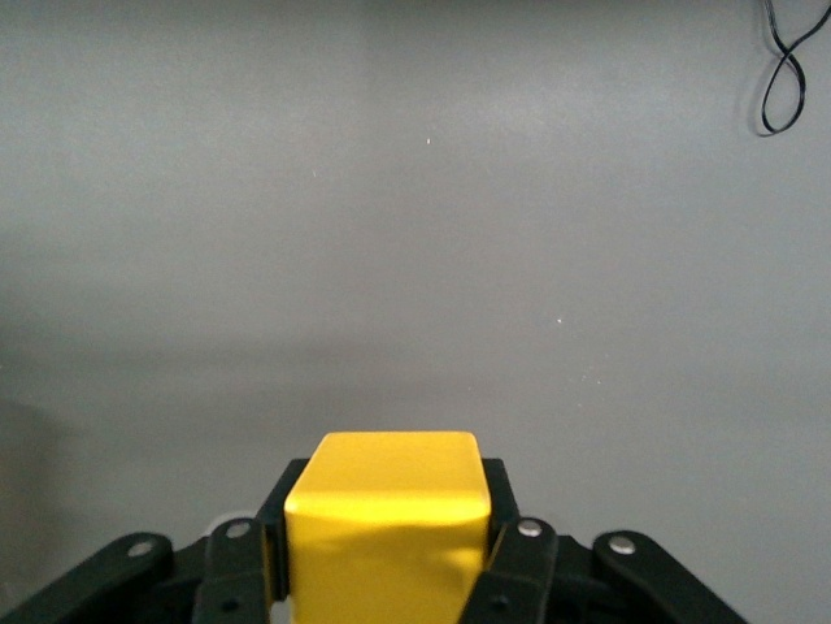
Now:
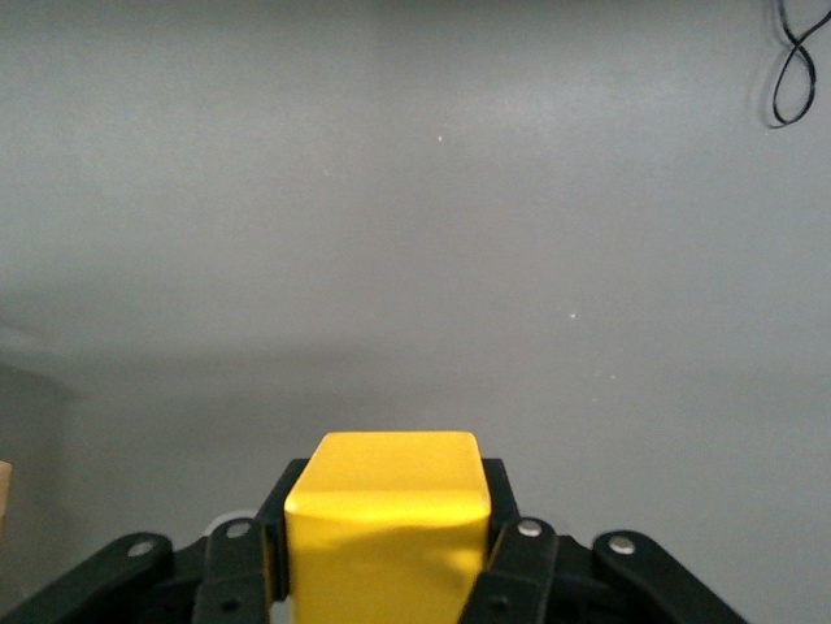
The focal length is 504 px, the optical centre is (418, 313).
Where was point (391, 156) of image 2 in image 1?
[379, 158]
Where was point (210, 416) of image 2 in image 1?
[197, 414]
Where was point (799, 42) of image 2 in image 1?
[789, 50]
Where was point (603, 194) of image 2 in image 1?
[591, 199]
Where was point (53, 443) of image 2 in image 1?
[41, 439]
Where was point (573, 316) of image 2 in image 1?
[560, 321]
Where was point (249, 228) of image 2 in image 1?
[237, 227]
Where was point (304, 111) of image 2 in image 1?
[293, 111]
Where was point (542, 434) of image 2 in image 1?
[527, 437]
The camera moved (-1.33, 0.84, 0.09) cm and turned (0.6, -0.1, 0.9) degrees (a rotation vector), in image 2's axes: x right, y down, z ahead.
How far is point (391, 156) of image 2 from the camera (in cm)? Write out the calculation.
Same point in image 1: (379, 158)
Lens distortion: small
With the camera's turn undone = (379, 158) rotated by (-0.6, 0.1, -0.9) degrees = (378, 164)
Shift in x = 378 - 391 = -13 px
Pixels from centre = 378 - 418 = -40 px
Depth = (focal length · move right - pixels from centre · move ahead) / shift = (504 · (-1.33) - (-40) · 0.09) / (-13) = (-670.32 - (-3.6)) / (-13) = -666.72 / (-13) = 51.3 cm
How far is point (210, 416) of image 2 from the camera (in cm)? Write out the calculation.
Same point in image 1: (197, 414)
Lens distortion: small
With the camera's turn undone = (197, 414) rotated by (-0.6, 0.1, -0.9) degrees = (199, 423)
Shift in x = 199 - 210 = -11 px
Pixels from centre = 199 - 418 = -219 px
Depth = (focal length · move right - pixels from centre · move ahead) / shift = (504 · (-1.33) - (-219) · 0.09) / (-11) = (-670.32 - (-19.71)) / (-11) = -650.61 / (-11) = 59.1 cm
